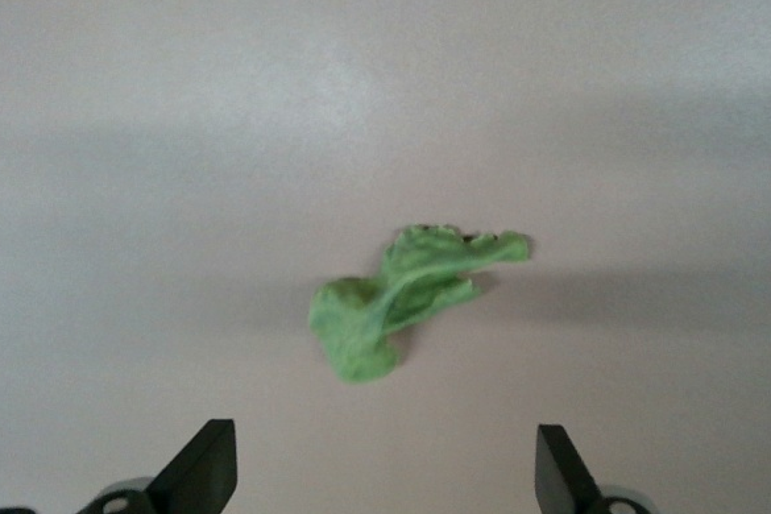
How far must I push the gripper forward so the fingertips line up with the green wrinkled lettuce at pixel (409, 297)? -> 111 mm
Q: lateral offset of the green wrinkled lettuce at pixel (409, 297) from the end effector's fingertips. -> 5 mm to the right
What is the up/down distance the TCP must travel in the tool frame to align with the green wrinkled lettuce at pixel (409, 297)? -> 31 mm up
